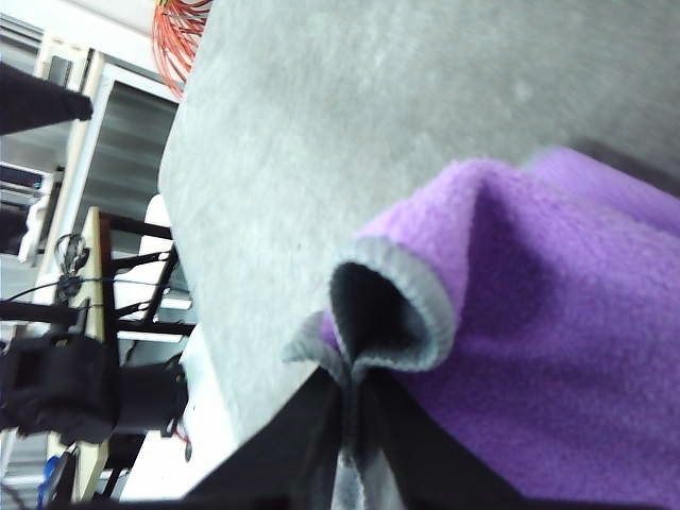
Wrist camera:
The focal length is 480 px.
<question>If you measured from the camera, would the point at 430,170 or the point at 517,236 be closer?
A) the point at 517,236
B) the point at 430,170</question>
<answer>A) the point at 517,236</answer>
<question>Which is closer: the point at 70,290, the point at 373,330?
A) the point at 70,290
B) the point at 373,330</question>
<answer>B) the point at 373,330</answer>
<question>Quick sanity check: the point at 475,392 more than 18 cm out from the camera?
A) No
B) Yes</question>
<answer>A) No</answer>
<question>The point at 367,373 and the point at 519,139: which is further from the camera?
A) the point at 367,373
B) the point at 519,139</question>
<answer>B) the point at 519,139</answer>
